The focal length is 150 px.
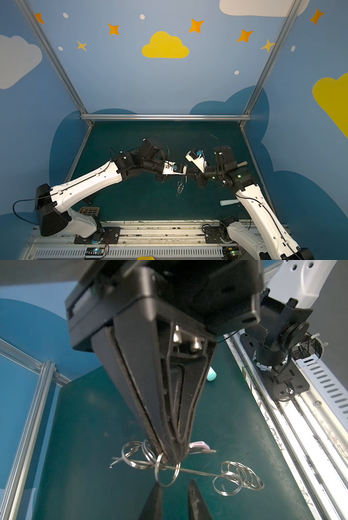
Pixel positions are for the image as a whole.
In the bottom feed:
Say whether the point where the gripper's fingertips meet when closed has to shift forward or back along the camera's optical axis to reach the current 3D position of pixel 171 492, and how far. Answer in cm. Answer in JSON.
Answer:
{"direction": "forward", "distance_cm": 21.8}

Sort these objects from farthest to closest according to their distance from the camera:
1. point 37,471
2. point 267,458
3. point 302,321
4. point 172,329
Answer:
point 37,471 → point 267,458 → point 302,321 → point 172,329

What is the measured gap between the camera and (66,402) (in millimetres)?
590

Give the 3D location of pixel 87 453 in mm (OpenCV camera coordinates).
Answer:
(-269, 186, 438)

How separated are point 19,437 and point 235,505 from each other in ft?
2.137

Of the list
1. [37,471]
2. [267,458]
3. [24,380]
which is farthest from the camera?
[24,380]

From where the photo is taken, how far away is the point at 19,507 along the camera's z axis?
36.1 centimetres

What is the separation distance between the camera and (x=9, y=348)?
0.514 metres

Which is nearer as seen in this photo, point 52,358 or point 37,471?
point 37,471

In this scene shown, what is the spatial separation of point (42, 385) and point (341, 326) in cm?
90.3

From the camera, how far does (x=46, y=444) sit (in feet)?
1.684

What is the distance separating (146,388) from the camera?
7.6 centimetres

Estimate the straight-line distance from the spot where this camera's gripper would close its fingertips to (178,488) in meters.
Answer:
0.262

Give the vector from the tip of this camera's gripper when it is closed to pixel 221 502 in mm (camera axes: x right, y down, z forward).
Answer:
(94, 146, 181)

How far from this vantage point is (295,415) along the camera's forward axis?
0.980 ft

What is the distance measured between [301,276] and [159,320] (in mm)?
266

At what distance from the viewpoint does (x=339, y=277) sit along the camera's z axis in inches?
16.31

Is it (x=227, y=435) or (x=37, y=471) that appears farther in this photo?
(x=37, y=471)

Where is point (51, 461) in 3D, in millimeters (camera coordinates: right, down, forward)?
(-422, 229, 478)

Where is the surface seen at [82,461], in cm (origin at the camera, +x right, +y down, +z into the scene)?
(-28.5, 20.8, 43.3)

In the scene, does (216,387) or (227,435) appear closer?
(227,435)

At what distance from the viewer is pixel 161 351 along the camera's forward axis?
74mm

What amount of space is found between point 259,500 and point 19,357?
32.39 inches

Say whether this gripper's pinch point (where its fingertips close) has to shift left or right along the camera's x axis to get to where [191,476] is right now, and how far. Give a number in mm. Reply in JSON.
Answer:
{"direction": "right", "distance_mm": 41}

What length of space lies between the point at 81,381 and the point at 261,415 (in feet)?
2.146

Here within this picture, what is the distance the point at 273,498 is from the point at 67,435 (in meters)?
0.613

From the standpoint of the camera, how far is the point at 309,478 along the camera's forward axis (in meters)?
0.245
